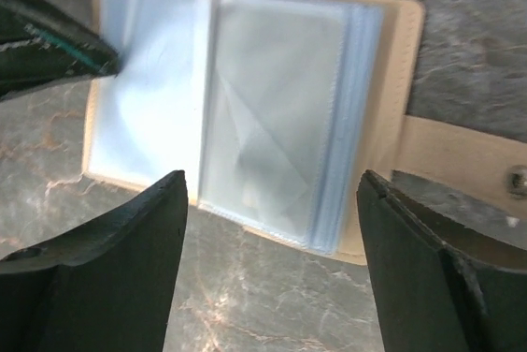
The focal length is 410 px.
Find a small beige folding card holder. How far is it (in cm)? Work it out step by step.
Location: (254, 98)
Endpoints: (87, 107), (518, 141)
Size in the image = sqrt((518 - 87)^2 + (141 - 107)^2) = 432 px
Real size ≈ 19.6 cm
Depth = focal length * real size / size in the image = 410 * 19.6 / 432 = 18.6 cm
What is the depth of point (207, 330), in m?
0.212
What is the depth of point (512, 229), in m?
0.143
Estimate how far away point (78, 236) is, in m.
0.087
